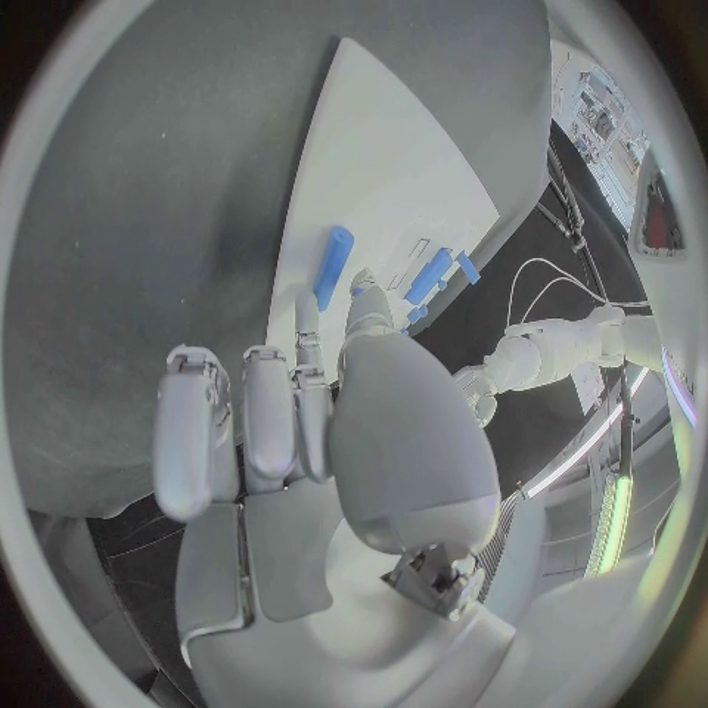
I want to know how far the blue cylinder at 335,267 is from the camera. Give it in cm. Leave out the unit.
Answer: 10.9
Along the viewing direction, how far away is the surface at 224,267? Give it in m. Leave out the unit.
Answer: 0.085
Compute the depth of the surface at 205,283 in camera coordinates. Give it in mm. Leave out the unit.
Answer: 84
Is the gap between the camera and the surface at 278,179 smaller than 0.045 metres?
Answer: No.
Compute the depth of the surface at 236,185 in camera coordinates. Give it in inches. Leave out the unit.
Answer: 2.4
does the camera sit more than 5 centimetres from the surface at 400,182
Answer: Yes.
